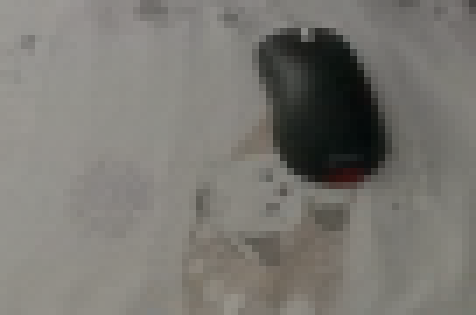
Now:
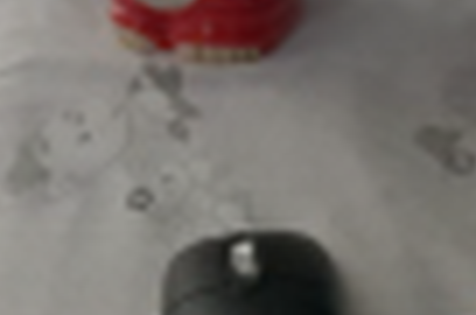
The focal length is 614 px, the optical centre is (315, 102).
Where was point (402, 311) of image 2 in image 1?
[382, 70]
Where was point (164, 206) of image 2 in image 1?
[243, 22]
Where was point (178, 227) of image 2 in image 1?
[253, 32]
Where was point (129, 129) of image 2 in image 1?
out of view
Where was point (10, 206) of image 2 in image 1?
[144, 26]
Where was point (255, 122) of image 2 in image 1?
out of view
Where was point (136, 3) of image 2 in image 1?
out of view
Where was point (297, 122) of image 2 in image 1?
out of view
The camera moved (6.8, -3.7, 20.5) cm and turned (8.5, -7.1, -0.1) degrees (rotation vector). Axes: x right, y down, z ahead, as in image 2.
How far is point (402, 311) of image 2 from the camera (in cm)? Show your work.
Same point in image 1: (382, 70)
Lens distortion: too large to triangulate
Estimated depth ≈ 21.8 cm
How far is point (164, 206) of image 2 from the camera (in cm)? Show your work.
Same point in image 1: (243, 22)
Lens distortion: too large to triangulate
Estimated depth ≈ 25.7 cm
